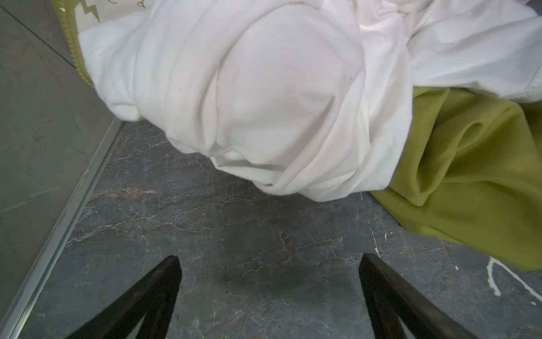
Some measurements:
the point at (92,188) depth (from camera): 19.6cm.
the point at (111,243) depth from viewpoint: 17.2cm.
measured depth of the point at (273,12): 8.2cm.
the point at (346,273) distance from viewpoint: 14.3cm.
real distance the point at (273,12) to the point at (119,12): 15.4cm.
